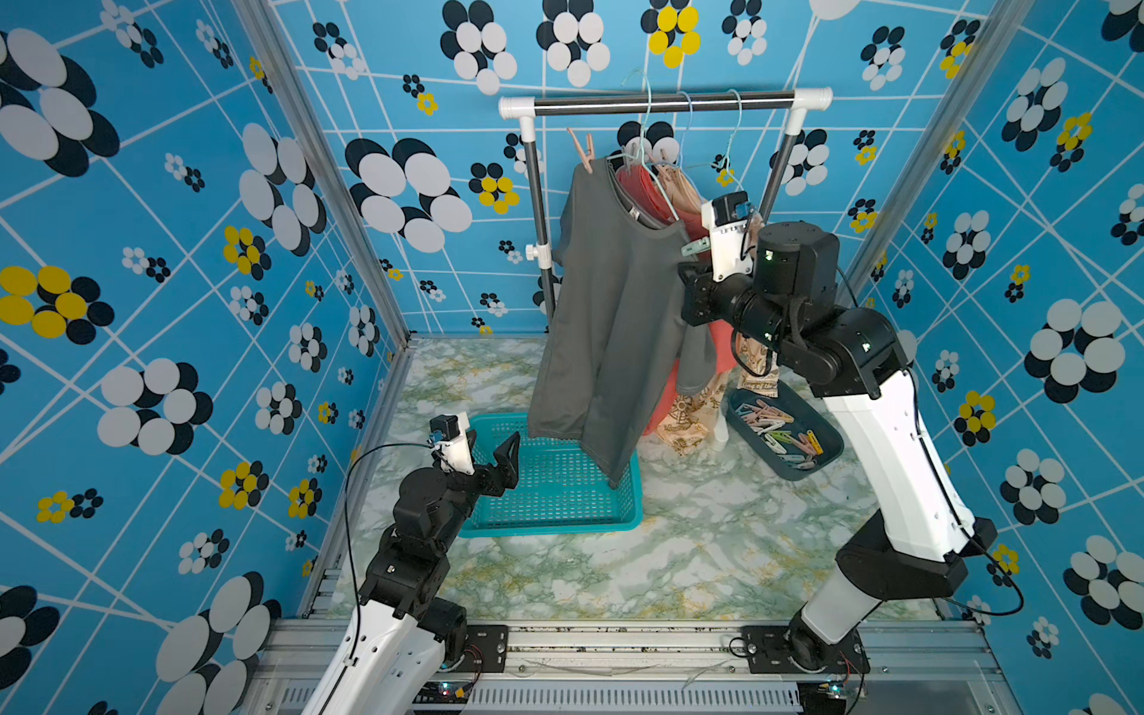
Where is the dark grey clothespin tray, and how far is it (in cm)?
(770, 426), 102.1 cm
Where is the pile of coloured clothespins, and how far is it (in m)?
(765, 421), 1.029 m
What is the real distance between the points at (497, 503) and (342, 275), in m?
0.615
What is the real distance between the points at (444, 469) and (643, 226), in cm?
47.0
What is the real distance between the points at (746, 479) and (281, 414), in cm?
92.9
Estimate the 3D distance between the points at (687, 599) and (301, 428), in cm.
80.0
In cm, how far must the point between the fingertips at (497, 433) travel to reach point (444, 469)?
10.6
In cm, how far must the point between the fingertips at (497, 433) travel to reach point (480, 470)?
10.8
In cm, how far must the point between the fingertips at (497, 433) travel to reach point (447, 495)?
20.4
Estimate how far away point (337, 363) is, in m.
0.965
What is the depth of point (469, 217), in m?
0.992
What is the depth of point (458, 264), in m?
1.092
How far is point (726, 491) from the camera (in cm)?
93.9
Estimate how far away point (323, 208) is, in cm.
91.1
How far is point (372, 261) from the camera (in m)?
1.054
